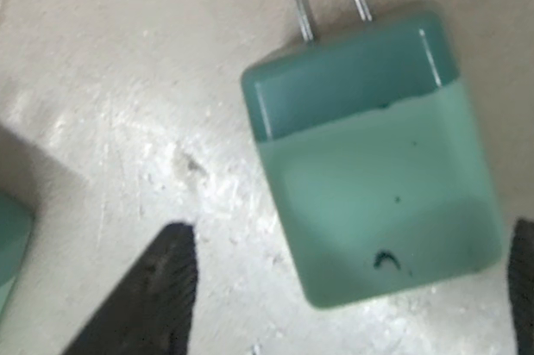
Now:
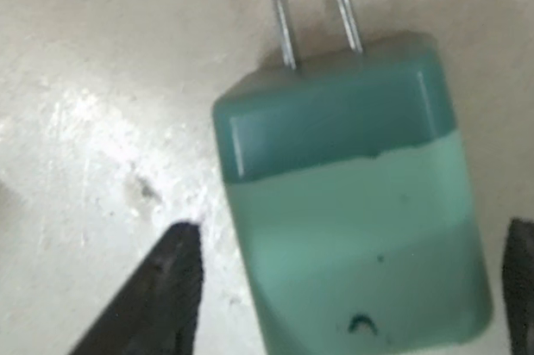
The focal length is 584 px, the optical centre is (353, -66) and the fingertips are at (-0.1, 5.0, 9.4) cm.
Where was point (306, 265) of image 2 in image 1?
[333, 209]
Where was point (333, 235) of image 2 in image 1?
[354, 181]
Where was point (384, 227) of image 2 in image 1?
[398, 170]
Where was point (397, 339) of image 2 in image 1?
[419, 273]
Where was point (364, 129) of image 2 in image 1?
[375, 85]
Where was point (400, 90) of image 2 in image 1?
[405, 48]
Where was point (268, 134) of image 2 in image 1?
[290, 96]
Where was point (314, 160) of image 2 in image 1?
[332, 115]
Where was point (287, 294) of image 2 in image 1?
[319, 236]
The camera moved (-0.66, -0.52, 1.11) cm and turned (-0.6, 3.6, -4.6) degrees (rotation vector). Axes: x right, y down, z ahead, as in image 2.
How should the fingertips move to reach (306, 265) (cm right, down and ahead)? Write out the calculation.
In image 1: (333, 209)
Lens distortion: small
Without the rotation = (333, 209) rotated by (0.6, -3.6, 4.6) degrees = (275, 199)
Parallax in y = 199 - 265 = -66 px
Pixels from centre = 199 - (-66) = 265 px
Depth = (focal length · move down - pixels from centre · move ahead) / parallax = (584 · (-0.52) - 265 · 1.11) / (-66) = (-303.68 - 294.15) / (-66) = -597.83 / (-66) = 9.1 cm
Right of the camera ≈ -0.7 cm
Down from the camera ≈ 4.8 cm
Offset = (right, down, depth) - fingertips = (-0.7, 4.8, 9.1) - (-0.1, 5.0, 9.4) = (-0.6, -0.2, -0.3) cm
Is that point where the fingertips would close? yes
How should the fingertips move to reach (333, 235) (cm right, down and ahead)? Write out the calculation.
In image 1: (354, 181)
Lens distortion: small
Without the rotation = (354, 181) rotated by (0.6, -3.6, 4.6) degrees = (298, 172)
Parallax in y = 172 - 235 = -63 px
Pixels from centre = 172 - (-66) = 238 px
Depth = (focal length · move down - pixels from centre · move ahead) / parallax = (584 · (-0.52) - 238 · 1.11) / (-63) = (-303.68 - 264.18) / (-63) = -567.86 / (-63) = 9.0 cm
Right of the camera ≈ -0.3 cm
Down from the camera ≈ 4.4 cm
Offset = (right, down, depth) - fingertips = (-0.3, 4.4, 9.0) - (-0.1, 5.0, 9.4) = (-0.2, -0.6, -0.4) cm
Is that point where the fingertips would close? yes
